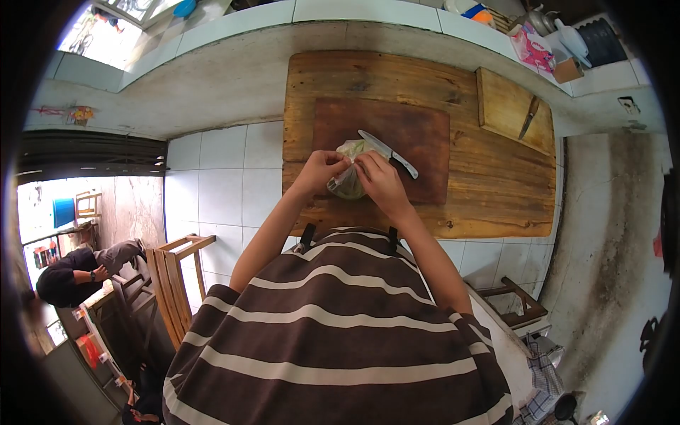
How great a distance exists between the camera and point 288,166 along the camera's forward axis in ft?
1.976

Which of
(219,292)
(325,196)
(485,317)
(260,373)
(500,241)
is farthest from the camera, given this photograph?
(500,241)

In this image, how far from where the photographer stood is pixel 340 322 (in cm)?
23.8

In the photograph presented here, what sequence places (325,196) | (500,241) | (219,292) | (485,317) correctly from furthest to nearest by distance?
(500,241) > (485,317) > (325,196) > (219,292)

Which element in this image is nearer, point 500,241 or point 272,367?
point 272,367

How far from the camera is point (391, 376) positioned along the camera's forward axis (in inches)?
6.80

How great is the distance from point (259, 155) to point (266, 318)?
1.348m

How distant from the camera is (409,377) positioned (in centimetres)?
17.2

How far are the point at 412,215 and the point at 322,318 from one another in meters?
0.269

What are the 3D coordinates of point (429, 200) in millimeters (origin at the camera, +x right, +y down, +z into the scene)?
(252, -62, 618)

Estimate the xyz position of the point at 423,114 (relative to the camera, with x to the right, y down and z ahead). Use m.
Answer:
(0.233, -0.316, 0.559)

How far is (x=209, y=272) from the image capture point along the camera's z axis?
1.515 meters

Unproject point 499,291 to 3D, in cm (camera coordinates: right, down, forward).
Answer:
(127.0, 57.3, 139.8)

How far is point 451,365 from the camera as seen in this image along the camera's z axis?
18.6 centimetres

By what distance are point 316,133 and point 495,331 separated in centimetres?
135.0

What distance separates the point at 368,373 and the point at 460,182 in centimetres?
62.8

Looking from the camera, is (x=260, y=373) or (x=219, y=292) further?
(x=219, y=292)

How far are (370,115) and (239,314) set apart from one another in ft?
1.857

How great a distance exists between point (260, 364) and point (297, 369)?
3.8 centimetres

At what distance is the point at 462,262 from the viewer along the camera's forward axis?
1.521 m

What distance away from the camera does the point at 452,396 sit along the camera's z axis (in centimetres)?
14.8

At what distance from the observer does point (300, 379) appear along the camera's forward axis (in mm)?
161

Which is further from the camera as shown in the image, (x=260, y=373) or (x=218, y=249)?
(x=218, y=249)
